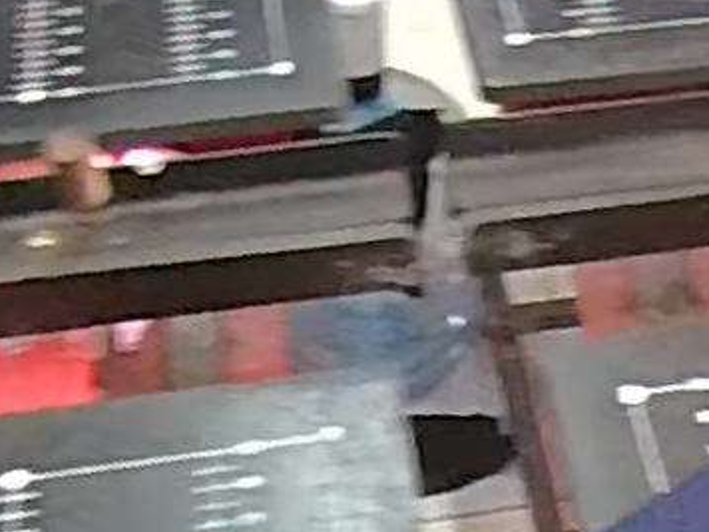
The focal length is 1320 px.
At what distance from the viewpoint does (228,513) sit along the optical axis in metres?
0.67

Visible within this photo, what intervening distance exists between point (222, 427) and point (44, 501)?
0.319ft

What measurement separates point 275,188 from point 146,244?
84mm

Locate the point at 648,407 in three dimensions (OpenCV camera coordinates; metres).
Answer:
(0.156, 0.075, 0.696)

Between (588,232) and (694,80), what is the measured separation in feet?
0.52

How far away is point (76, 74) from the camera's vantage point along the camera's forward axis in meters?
0.87

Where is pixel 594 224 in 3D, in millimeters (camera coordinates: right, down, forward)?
(144, -25, 781)

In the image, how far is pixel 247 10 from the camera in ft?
2.96

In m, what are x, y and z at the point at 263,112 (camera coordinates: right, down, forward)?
(-0.059, -0.101, 0.861)

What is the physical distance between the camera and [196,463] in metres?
0.69

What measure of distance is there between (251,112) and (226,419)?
8.95 inches

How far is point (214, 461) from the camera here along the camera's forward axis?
2.276 feet

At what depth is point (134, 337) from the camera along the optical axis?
86.7cm

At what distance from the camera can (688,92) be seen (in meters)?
0.85

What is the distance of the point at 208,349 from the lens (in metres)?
0.88

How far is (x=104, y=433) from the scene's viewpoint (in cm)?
71.1

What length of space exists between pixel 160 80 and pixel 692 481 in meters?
0.41
